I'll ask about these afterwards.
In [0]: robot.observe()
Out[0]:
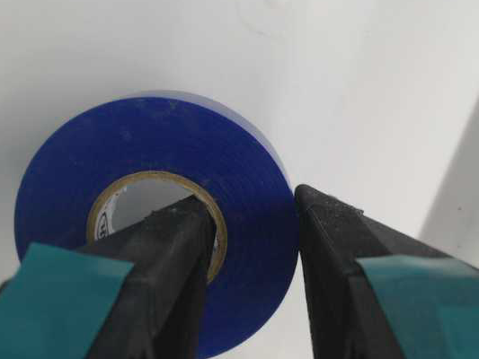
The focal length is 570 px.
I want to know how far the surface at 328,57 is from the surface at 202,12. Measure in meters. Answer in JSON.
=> {"estimate_m": 0.042}
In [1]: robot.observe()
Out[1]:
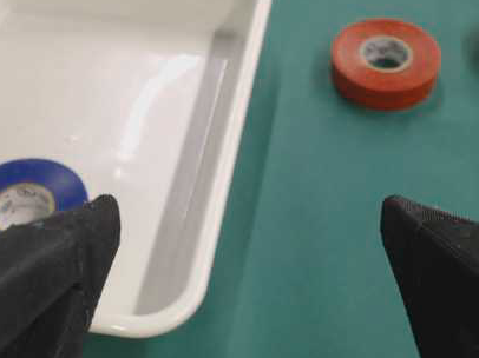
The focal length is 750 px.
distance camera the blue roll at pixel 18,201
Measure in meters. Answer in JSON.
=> {"estimate_m": 0.433}
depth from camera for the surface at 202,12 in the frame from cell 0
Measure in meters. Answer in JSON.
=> {"estimate_m": 0.182}
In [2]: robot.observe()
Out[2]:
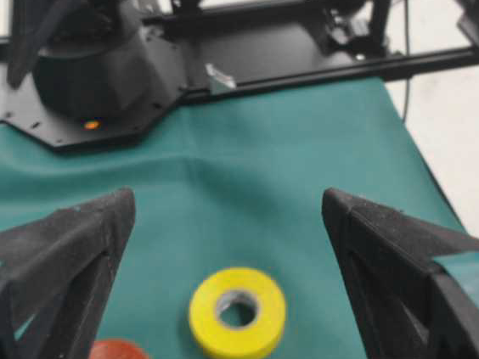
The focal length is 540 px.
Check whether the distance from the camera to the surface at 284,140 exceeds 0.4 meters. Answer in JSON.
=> {"estimate": true}
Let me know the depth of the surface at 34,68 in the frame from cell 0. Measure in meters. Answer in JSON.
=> {"estimate_m": 0.186}
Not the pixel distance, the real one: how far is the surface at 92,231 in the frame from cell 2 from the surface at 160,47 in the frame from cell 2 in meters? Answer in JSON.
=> {"estimate_m": 0.562}
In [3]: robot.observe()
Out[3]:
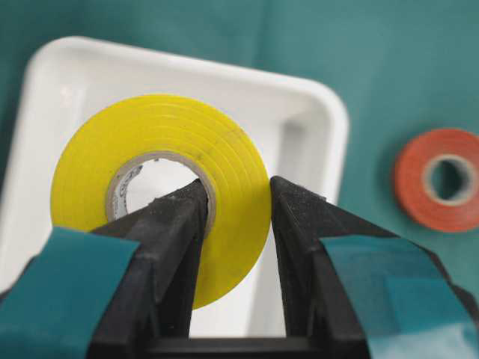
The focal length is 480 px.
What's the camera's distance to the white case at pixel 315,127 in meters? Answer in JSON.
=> {"estimate_m": 0.350}
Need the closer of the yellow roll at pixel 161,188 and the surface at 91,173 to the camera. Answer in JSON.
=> {"estimate": "surface at 91,173"}
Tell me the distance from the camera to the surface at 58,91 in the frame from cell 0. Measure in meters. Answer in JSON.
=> {"estimate_m": 0.187}
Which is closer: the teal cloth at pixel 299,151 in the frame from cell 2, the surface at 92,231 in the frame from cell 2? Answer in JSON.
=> {"estimate": "surface at 92,231 in the frame from cell 2"}
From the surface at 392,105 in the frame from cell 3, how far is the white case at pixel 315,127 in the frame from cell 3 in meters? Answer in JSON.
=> {"estimate_m": 0.066}
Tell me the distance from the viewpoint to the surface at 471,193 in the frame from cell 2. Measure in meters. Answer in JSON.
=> {"estimate_m": 1.426}
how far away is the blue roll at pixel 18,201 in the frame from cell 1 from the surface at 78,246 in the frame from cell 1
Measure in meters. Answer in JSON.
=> {"estimate_m": 0.311}
